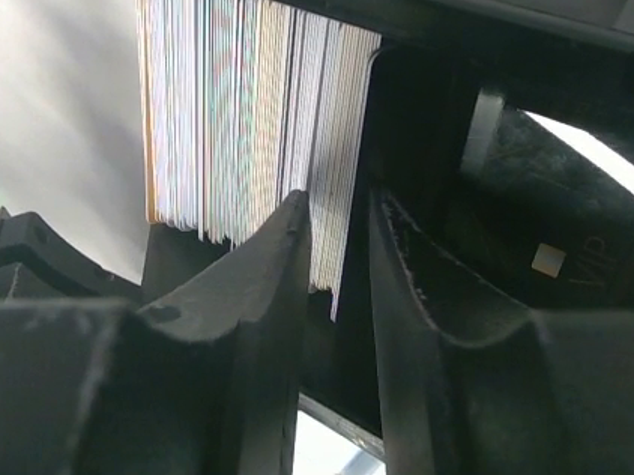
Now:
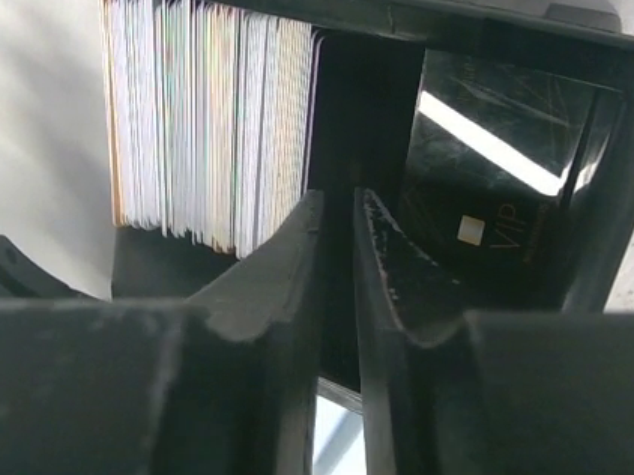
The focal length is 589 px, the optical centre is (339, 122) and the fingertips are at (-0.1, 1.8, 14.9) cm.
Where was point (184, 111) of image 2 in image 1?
[225, 112]
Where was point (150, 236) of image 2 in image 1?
[186, 238]
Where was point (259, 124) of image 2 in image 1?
[311, 134]
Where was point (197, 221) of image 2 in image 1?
[237, 230]
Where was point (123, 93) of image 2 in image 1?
[159, 84]
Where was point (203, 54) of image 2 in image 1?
[250, 51]
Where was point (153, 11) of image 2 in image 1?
out of view
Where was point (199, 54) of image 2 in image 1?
[245, 50]
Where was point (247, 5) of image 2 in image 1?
[300, 4]
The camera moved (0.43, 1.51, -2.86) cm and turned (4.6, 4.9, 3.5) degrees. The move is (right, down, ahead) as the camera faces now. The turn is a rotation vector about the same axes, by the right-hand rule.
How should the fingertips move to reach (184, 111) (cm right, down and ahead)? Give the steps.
Same point in image 1: (225, 112)
Lens distortion: small
Without the rotation = (225, 112) rotated by (-4.6, -4.9, -3.5) degrees = (172, 168)
Shift in y = 168 - 111 = 57 px
Pixels from centre = 168 - 122 = 46 px
Depth = (focal length * move down - pixels from centre * move ahead) / shift = (589 * 1.51 - 46 * (-2.86)) / 57 = (889.39 - (-131.56)) / 57 = 1020.95 / 57 = 17.9 cm
Right of the camera = (x - centre x) * depth / focal length = (184 - 339) * 17.9 / 589 = -4.7 cm
Down from the camera = (y - centre y) * depth / focal length = (111 - 122) * 17.9 / 589 = -0.3 cm
From the fingertips = (right, down, depth) - fingertips = (-4.7, -0.3, 17.9) - (-0.1, 1.8, 14.9) = (-4.6, -2.1, 3.0) cm
Would closing now pinch that exact spot? no
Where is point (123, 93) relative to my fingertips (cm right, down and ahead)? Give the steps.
Same point in image 1: (159, 84)
Lens distortion: small
Without the rotation = (159, 84) rotated by (-4.6, -4.9, -3.5) degrees = (102, 144)
Shift in y = 144 - 93 = 51 px
Pixels from centre = 144 - 122 = 22 px
Depth = (focal length * move down - pixels from centre * move ahead) / shift = (589 * 1.51 - 22 * (-2.86)) / 51 = (889.39 - (-62.92)) / 51 = 952.31 / 51 = 18.7 cm
Right of the camera = (x - centre x) * depth / focal length = (123 - 339) * 18.7 / 589 = -6.9 cm
Down from the camera = (y - centre y) * depth / focal length = (93 - 122) * 18.7 / 589 = -0.9 cm
From the fingertips = (right, down, depth) - fingertips = (-6.9, -0.9, 18.7) - (-0.1, 1.8, 14.9) = (-6.8, -2.7, 3.8) cm
Would closing now pinch that exact spot? no
